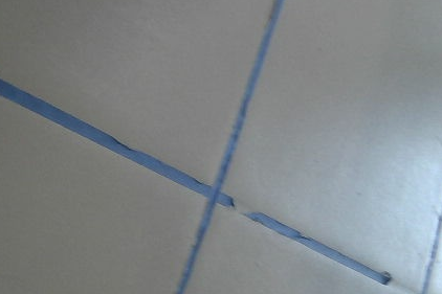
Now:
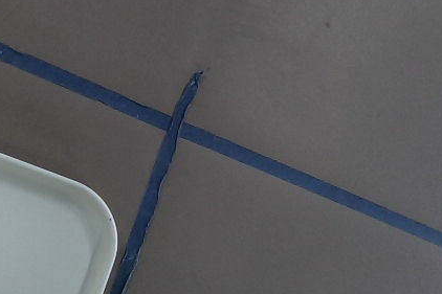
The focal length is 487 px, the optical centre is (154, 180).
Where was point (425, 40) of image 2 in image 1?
out of view
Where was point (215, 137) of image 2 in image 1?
out of view
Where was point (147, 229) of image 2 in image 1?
out of view
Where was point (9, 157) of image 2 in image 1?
out of view
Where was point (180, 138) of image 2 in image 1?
out of view
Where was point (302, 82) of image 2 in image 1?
out of view
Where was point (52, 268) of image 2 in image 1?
out of view
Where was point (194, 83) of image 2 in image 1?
out of view
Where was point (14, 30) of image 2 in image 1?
out of view
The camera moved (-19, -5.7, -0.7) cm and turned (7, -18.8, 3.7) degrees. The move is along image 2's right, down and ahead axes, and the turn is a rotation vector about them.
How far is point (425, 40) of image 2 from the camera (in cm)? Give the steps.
Same point in image 1: out of view, so can't triangulate
Estimated depth ≈ 35.9 cm
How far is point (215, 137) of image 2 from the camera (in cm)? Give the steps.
Same point in image 1: out of view, so can't triangulate
Estimated depth ≈ 30.6 cm
